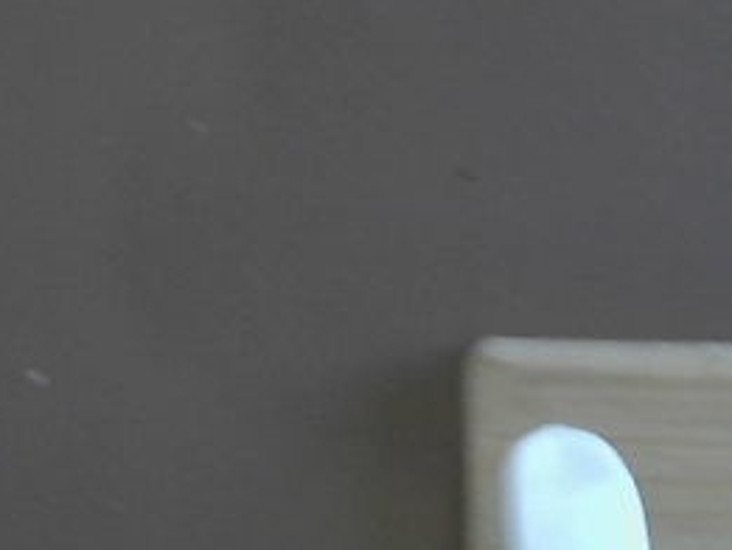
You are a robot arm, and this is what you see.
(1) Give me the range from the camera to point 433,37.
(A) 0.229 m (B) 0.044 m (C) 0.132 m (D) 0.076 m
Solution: A
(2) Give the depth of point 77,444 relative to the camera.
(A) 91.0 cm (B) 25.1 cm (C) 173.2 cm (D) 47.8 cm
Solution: B
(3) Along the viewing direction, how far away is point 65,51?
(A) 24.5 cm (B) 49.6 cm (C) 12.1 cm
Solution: A
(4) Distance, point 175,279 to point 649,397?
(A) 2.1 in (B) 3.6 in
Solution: B
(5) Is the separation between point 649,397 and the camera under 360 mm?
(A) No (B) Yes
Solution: B
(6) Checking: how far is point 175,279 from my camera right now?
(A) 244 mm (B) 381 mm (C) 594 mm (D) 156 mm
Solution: A
